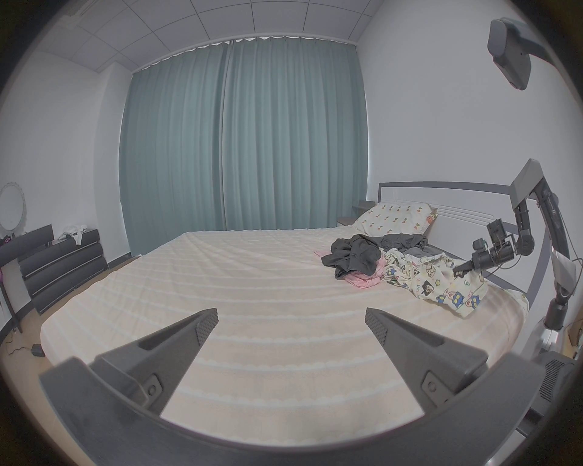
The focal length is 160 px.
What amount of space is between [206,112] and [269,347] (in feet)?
7.027

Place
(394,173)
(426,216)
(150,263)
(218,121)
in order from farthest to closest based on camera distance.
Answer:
(218,121), (394,173), (426,216), (150,263)

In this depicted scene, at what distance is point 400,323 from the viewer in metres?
0.064

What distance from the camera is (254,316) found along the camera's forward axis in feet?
1.366

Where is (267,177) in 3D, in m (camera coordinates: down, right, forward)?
(-0.596, -0.249, 1.618)

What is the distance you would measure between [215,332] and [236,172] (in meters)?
1.577

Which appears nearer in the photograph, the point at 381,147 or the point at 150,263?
the point at 150,263

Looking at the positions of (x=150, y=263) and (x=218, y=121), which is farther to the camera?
(x=218, y=121)

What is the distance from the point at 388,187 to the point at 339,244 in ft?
3.264

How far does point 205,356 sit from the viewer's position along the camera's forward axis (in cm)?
27.2

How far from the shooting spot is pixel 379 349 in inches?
11.22

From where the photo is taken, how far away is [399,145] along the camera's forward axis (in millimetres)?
1089

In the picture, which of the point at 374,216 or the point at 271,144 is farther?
the point at 271,144

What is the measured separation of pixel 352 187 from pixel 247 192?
1215 millimetres

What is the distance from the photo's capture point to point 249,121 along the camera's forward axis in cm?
144.9

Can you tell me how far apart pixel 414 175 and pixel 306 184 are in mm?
1038

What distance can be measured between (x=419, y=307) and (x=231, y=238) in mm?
1196

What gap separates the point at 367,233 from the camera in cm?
117.3

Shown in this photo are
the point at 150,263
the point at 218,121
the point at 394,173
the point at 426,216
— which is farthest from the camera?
the point at 218,121

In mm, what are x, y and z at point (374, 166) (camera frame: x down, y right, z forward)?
(-727, 925, 1526)

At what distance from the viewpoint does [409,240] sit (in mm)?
796

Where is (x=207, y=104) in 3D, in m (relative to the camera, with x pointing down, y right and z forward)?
(-1.456, -0.942, 1.346)

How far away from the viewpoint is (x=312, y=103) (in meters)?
1.452
